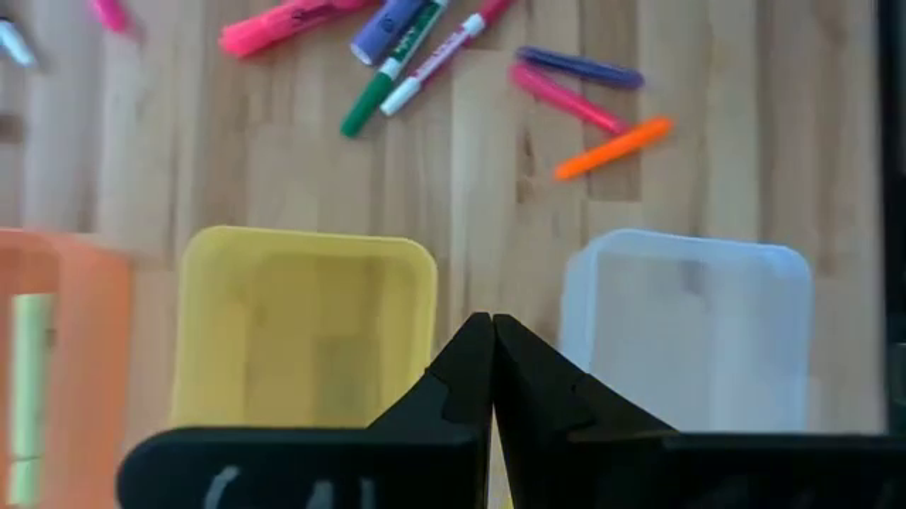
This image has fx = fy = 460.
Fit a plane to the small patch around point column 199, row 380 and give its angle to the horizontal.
89°.
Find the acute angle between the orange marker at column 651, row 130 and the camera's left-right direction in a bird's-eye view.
27°.
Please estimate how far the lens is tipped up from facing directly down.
5°.
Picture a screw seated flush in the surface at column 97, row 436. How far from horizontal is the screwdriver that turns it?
5°.
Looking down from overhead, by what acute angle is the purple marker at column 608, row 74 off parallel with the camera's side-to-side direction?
11°.
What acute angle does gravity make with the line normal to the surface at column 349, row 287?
3°.
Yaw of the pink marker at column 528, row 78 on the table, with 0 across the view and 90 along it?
29°.
